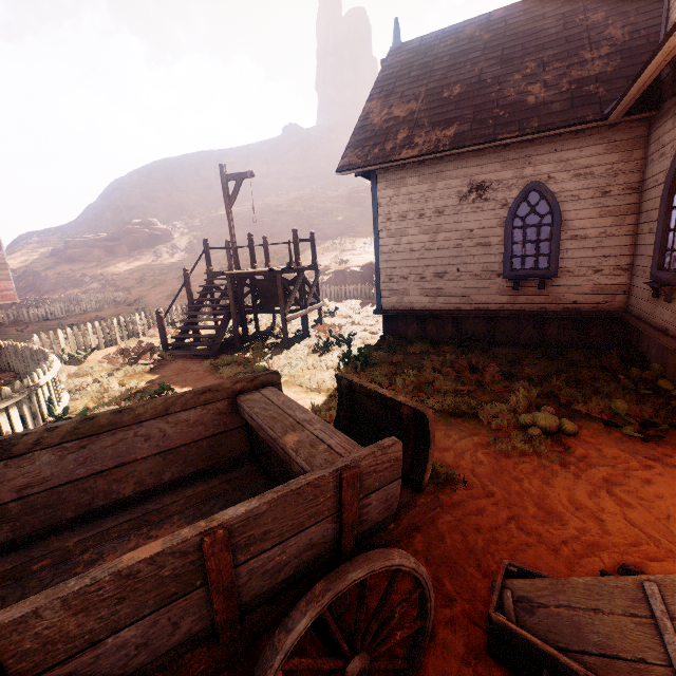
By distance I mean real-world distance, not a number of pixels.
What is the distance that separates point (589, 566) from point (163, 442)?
3.55 meters

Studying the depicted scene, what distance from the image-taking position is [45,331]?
1861cm

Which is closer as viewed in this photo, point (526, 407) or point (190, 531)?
point (190, 531)

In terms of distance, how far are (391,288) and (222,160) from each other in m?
73.1

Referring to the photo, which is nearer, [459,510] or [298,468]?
[298,468]

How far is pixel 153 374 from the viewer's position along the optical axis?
855cm

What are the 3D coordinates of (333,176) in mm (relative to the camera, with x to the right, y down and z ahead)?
(-899, -30455, 63906)

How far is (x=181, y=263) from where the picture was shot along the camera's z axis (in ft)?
131

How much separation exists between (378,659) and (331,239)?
4205 centimetres

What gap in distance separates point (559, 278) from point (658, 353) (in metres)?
2.63

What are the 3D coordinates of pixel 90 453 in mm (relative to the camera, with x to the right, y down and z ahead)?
(-1719, 803, 2346)

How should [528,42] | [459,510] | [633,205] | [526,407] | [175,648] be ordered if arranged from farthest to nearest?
[528,42] → [633,205] → [526,407] → [459,510] → [175,648]

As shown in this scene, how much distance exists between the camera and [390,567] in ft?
5.67

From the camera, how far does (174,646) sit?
1341 mm

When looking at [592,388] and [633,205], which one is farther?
[633,205]

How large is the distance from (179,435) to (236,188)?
9.30 meters

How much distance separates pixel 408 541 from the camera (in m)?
3.12

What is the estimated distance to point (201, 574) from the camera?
1.29 metres

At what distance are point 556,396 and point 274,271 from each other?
7.34 metres

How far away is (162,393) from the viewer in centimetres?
692

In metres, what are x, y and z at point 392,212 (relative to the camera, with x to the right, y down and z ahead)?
(1.53, -3.52, 9.51)

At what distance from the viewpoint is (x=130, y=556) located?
1.16 m

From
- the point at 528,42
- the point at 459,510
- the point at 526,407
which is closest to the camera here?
the point at 459,510
